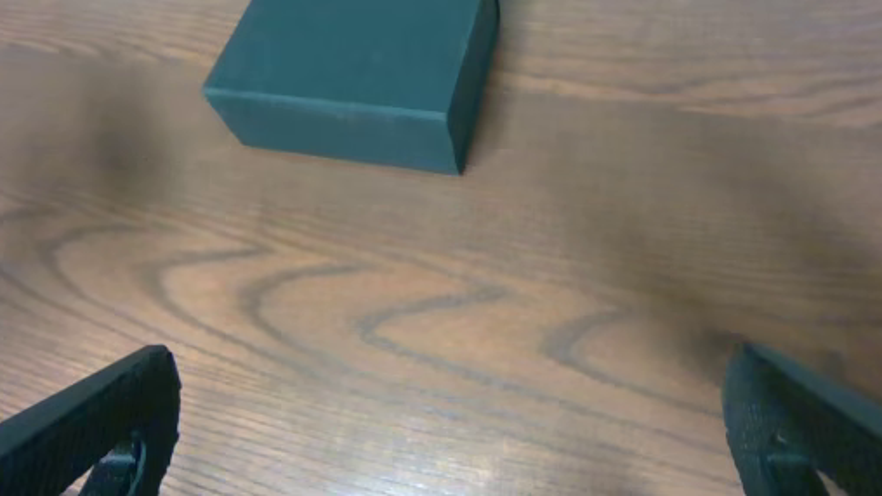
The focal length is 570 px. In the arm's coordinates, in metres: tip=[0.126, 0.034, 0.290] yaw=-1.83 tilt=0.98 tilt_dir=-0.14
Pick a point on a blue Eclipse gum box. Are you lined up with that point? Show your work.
Blue Eclipse gum box: at (349, 73)
Going straight down, the gripper lands at: (524, 484)
Error right in the picture: about -0.110 m
Error up in the picture: about 0.269 m
Picture right, in the arm's axes = (cos(yaw), sin(yaw)) = (cos(-1.83), sin(-1.83)) = (-0.256, -0.967)
Picture up, in the arm's axes = (-sin(yaw), cos(yaw)) = (0.967, -0.256)
Move = error right * picture right + error up * picture up = -0.110 * (-0.256, -0.967) + 0.269 * (0.967, -0.256) = (0.288, 0.038) m
Goal = tip + move = (0.126, 0.034) + (0.288, 0.038) = (0.414, 0.072) m
Length of the move = sqrt(0.288^2 + 0.038^2) = 0.290 m
Lined up (within 0.02 m)? 0.290 >= 0.02, so no
